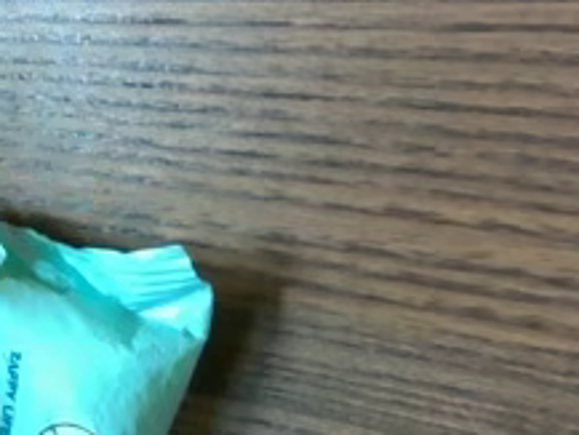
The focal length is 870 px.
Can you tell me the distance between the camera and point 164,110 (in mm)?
125

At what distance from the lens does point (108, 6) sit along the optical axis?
0.412 feet

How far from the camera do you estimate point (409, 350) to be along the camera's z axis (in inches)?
4.67

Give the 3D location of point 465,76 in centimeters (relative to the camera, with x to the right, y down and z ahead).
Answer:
(2.0, -1.7, 11.4)

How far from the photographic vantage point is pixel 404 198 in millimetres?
117

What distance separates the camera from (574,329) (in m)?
0.11

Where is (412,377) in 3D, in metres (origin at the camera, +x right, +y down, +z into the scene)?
(0.016, 0.021, 0.119)

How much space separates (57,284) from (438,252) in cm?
4.9

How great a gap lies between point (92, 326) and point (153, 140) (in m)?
0.03

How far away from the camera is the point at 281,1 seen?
0.12m

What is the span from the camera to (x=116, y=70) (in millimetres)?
126

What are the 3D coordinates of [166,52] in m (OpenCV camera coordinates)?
(-0.017, -0.023, 0.124)

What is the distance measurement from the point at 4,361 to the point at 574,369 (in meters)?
0.07

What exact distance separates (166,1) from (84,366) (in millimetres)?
52

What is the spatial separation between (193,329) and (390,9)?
4.7 centimetres

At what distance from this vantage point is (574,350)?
113 mm

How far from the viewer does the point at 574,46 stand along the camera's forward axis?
0.361ft
